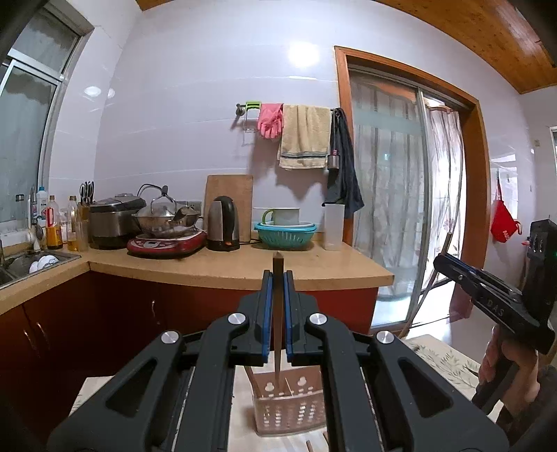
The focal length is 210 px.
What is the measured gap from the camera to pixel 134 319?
0.627m

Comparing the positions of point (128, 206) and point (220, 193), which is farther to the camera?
point (220, 193)

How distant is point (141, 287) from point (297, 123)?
1025 millimetres

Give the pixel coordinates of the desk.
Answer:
(442,362)

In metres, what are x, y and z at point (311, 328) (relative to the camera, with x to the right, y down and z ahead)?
(0.012, 0.039, 0.074)

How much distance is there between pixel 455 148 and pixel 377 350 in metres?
2.216

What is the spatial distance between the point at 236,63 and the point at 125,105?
83.7cm

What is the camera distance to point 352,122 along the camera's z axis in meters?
1.104

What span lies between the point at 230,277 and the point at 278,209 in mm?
469

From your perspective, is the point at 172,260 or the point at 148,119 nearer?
the point at 172,260

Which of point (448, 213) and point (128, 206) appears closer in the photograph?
point (128, 206)

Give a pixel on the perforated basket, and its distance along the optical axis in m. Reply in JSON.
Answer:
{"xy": [289, 407], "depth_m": 0.237}

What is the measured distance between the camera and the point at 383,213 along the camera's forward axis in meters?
1.395

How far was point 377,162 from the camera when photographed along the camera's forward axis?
136.6 cm

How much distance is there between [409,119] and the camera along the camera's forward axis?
52.06 inches

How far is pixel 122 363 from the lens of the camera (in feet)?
2.125

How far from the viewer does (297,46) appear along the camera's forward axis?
1.064 m

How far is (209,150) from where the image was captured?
111.9cm

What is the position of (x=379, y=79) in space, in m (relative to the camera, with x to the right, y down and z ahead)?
(0.795, -1.134, 1.251)
